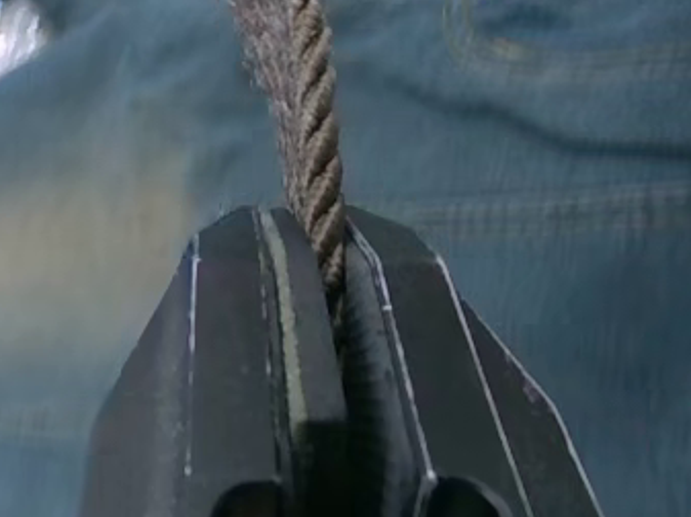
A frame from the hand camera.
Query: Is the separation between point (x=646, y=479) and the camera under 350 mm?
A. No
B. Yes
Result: B
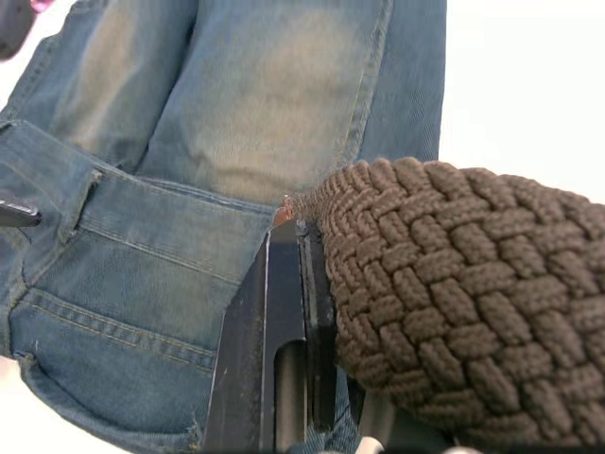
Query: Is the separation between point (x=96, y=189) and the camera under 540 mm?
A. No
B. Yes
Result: B
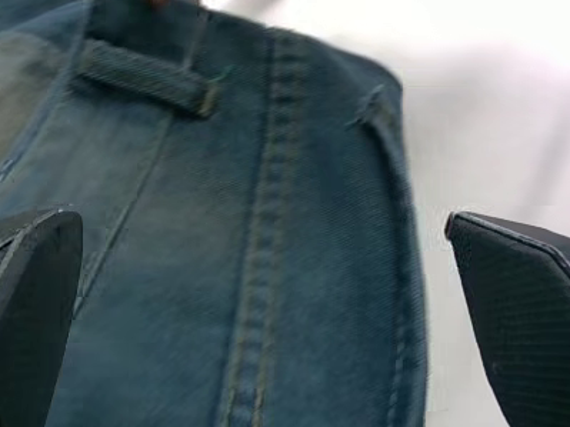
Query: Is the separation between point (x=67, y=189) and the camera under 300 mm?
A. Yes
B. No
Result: A
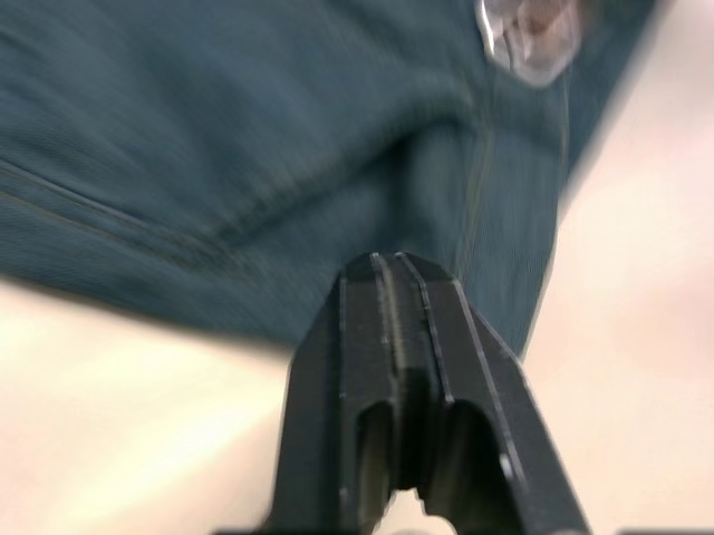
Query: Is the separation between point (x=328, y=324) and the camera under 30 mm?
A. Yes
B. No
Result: B
